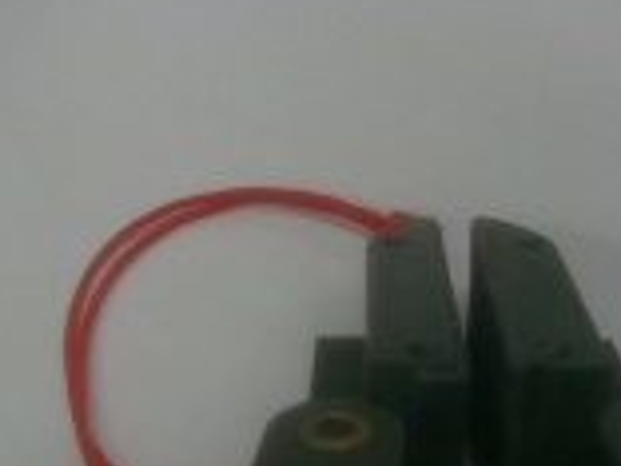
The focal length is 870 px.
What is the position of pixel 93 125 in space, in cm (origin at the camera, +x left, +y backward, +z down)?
(3.3, -13.6, -1.7)

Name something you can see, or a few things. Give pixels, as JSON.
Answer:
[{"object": "band", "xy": [133, 352]}]

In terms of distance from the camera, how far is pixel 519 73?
0.13m

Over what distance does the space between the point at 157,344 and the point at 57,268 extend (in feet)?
0.06

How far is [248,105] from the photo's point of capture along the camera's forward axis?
134 millimetres

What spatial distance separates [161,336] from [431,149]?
4.7cm

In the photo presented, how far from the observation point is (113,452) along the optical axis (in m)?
0.12

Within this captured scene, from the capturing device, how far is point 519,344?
2.92 inches

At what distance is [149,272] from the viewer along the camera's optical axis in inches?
4.93

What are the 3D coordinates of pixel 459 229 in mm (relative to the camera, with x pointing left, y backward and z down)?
(-21, -121, -1)

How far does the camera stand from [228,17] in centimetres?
14.1

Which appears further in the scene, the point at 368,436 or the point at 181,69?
the point at 181,69

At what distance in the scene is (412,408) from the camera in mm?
73

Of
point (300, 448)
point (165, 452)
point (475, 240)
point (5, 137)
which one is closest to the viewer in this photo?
point (300, 448)

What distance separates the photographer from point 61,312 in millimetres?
125

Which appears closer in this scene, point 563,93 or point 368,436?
point 368,436

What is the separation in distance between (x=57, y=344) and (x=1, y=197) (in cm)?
2.6

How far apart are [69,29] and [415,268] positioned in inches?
3.25
